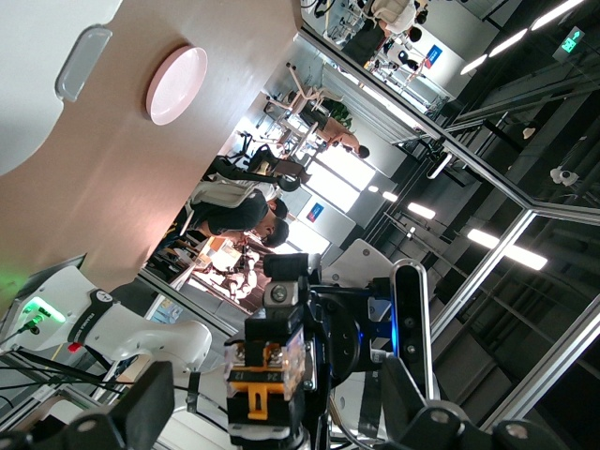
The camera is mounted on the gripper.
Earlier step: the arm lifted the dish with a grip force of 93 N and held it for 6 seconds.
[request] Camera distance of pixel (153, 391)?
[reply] The camera is 13.1 cm from pixel (153, 391).
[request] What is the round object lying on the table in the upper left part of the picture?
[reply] It is a pink plate or shallow dish.
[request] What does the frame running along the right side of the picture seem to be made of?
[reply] It seems to be made of metal, probably aluminium.
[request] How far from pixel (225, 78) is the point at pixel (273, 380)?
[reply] Looks like 96.1 cm.
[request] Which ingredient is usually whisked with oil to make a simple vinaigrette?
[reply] Vinegar
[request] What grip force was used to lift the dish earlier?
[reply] 93 N
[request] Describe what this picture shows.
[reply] A sideways view of a robotics workspace shows a table with a pink dish, a white robot arm, gripper hardware in the foreground, and people working in the room behind.
